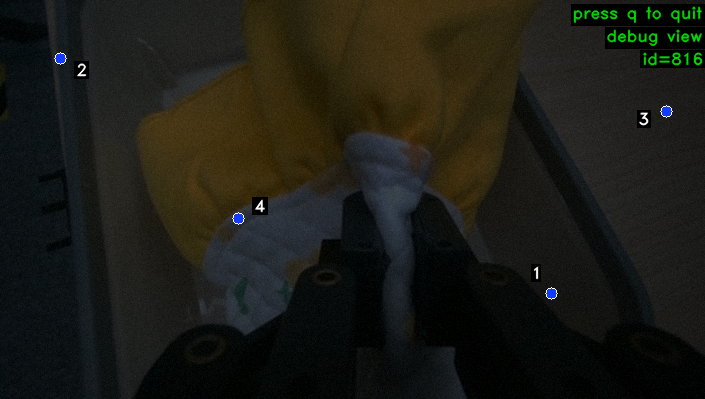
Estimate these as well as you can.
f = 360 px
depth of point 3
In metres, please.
0.273 m.
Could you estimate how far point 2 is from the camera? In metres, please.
0.152 m.
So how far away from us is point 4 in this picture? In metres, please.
0.124 m.
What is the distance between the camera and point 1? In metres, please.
0.174 m.
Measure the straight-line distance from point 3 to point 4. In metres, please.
0.324 m.
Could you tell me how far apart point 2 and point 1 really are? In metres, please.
0.245 m.
